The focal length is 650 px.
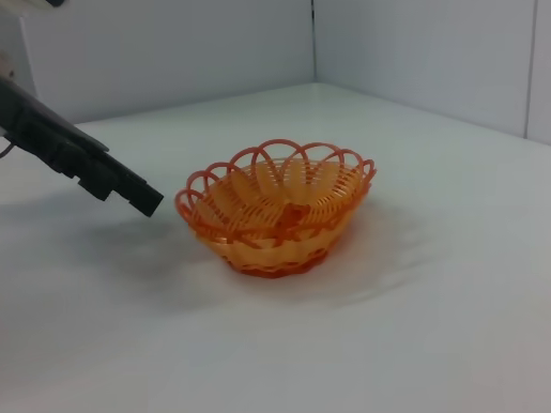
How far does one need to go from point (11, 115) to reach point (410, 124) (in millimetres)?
441

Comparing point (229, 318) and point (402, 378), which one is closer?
point (402, 378)

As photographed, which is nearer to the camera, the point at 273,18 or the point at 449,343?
the point at 449,343

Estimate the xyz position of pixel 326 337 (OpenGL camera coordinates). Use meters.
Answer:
(0.027, -0.070, -0.350)

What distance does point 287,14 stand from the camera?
927 millimetres

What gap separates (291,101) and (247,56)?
0.10m

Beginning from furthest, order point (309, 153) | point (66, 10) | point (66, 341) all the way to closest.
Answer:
point (66, 10)
point (309, 153)
point (66, 341)

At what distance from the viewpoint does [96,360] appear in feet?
1.13

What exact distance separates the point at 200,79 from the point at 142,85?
8.2cm

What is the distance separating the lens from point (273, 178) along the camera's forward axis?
48.3cm

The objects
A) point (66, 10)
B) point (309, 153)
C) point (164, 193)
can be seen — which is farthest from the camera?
point (66, 10)

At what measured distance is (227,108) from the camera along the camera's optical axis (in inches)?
34.04

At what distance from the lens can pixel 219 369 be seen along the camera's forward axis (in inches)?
13.00

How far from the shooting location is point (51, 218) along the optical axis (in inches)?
21.05

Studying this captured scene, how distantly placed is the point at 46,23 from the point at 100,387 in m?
0.60

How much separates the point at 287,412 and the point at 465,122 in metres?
0.50

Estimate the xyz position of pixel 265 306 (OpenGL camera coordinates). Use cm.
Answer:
(-0.6, -5.9, -38.4)

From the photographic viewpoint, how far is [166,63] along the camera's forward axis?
0.87 metres

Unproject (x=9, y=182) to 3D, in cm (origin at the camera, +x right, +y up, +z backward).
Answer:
(-25.9, 2.4, -62.9)

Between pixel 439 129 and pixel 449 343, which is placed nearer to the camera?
pixel 449 343

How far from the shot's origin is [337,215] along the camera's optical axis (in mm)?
409

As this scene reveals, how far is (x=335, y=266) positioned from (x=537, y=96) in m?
0.32

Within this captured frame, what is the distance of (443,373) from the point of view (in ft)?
1.03
